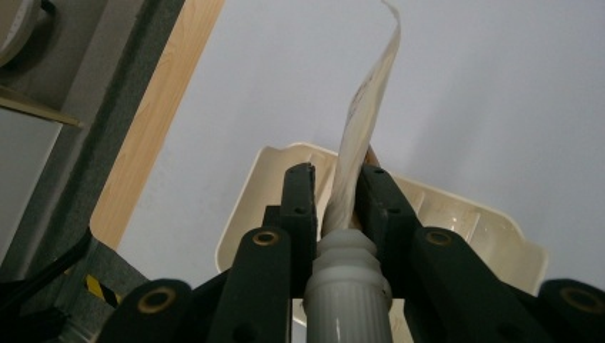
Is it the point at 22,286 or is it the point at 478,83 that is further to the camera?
the point at 22,286

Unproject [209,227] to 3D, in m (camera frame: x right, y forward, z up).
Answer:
(-0.114, 0.382, -0.071)

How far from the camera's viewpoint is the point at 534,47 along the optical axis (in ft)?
0.996

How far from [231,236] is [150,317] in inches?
9.12

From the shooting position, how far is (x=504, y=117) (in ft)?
0.996

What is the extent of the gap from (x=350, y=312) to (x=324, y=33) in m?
0.365

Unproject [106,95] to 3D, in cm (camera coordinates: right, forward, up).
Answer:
(-81.4, 128.2, 31.7)

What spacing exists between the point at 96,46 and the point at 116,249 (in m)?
1.291

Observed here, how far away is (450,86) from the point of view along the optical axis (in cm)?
32.2

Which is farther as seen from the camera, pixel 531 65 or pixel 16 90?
pixel 16 90

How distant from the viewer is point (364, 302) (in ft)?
0.217

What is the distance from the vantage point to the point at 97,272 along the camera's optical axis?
3.924ft

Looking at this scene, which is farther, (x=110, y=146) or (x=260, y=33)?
(x=110, y=146)

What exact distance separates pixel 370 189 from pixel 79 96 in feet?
5.274

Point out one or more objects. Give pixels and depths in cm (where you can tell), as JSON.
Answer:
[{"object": "pouch", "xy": [361, 135]}, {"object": "tray", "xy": [463, 215], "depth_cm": 28.7}]

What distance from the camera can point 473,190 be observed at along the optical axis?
0.304 metres

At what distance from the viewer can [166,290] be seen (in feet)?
0.199

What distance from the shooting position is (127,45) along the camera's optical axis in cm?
128.5
